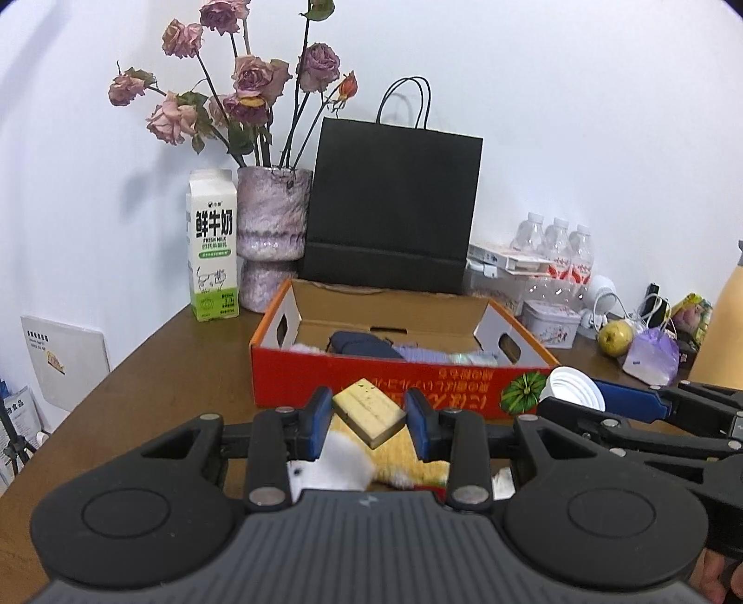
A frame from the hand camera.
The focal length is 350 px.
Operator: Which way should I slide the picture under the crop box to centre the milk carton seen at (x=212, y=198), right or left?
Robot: Right.
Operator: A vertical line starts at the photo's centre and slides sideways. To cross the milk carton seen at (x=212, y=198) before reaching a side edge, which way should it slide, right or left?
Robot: Left.
